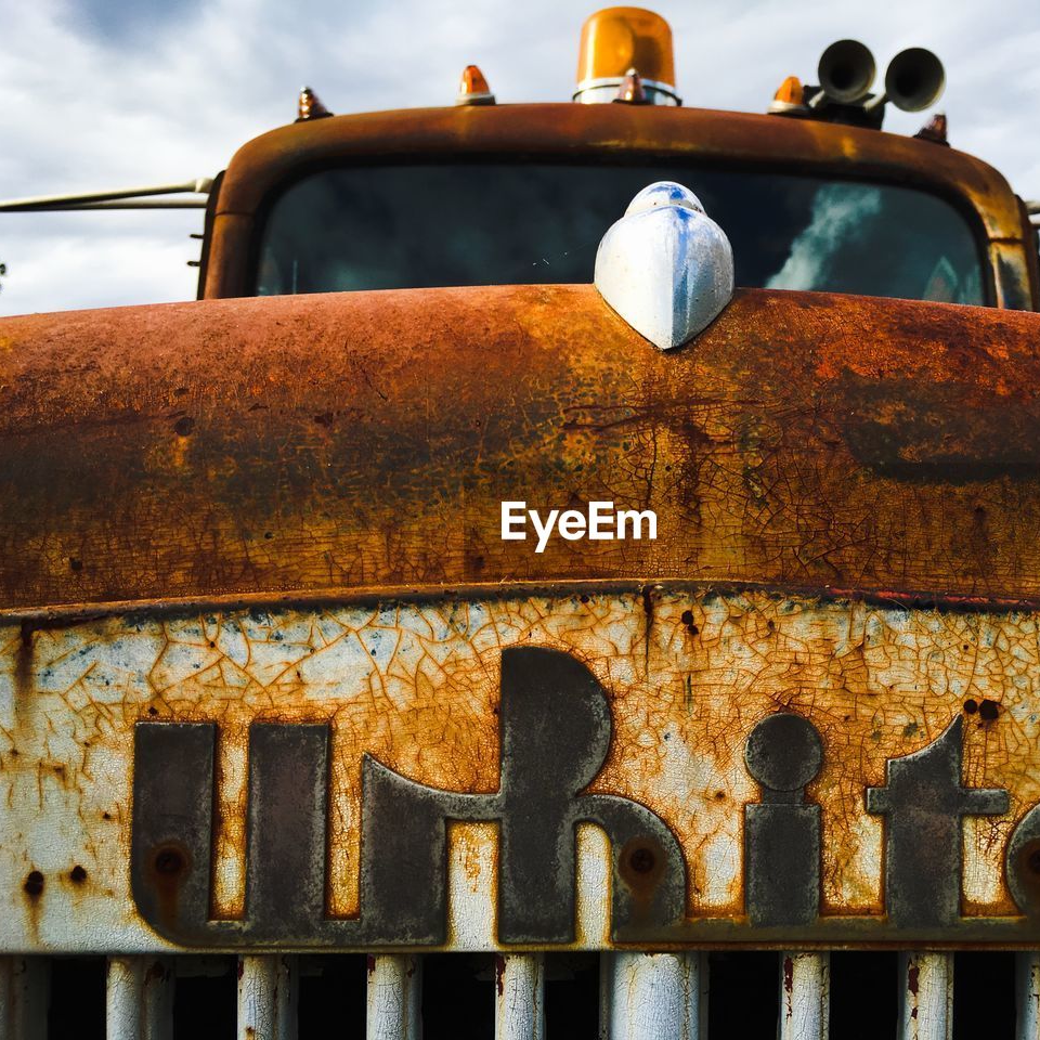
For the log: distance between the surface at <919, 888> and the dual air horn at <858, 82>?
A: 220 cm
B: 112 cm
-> A
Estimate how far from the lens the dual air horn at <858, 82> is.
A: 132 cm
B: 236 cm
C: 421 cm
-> C
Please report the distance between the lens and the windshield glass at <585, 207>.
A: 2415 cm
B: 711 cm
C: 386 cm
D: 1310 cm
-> C
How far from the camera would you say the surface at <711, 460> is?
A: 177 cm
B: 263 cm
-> B
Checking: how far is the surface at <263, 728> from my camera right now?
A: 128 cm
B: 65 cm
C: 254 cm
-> C
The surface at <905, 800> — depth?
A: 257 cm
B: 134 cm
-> A
